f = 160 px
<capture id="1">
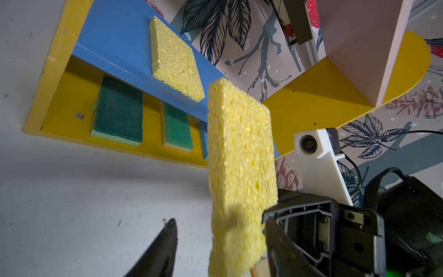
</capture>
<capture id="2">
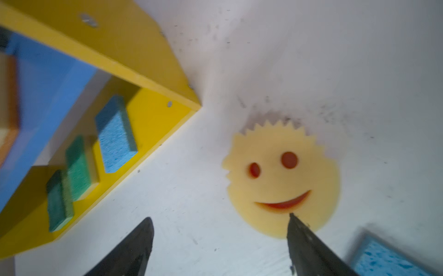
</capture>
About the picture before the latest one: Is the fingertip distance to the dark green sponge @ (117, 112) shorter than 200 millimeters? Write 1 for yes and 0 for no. 0
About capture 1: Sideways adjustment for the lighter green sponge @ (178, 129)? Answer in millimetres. 94 millimeters left
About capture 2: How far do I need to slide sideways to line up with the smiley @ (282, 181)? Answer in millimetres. 56 millimeters right
